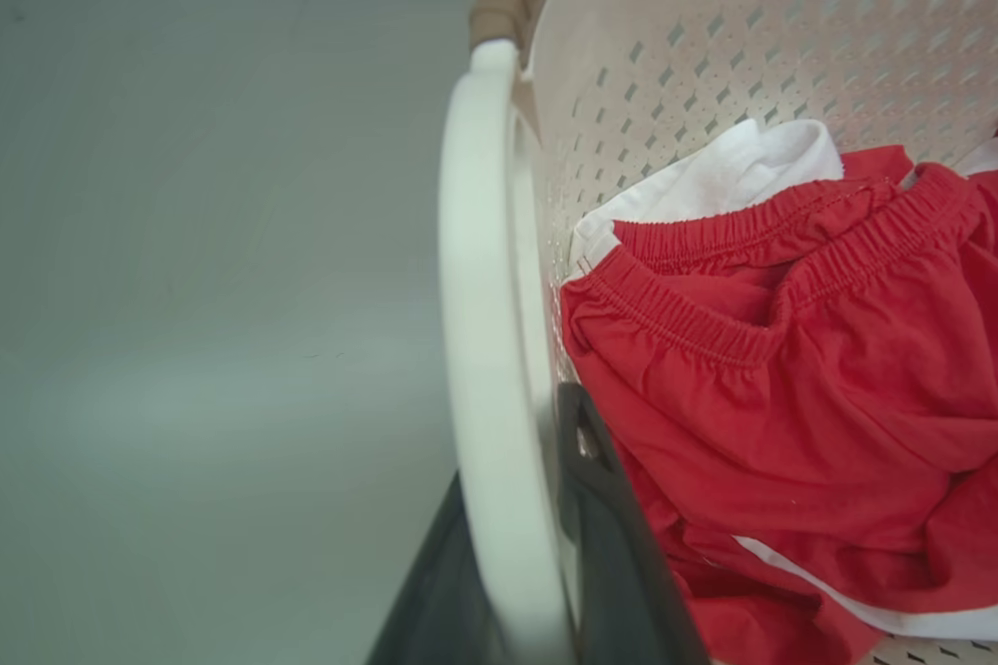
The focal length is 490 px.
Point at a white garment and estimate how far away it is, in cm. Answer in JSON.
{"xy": [735, 169], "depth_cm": 17.6}
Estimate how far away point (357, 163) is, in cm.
33.4
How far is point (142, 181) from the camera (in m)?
0.321
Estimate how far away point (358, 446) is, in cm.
30.5
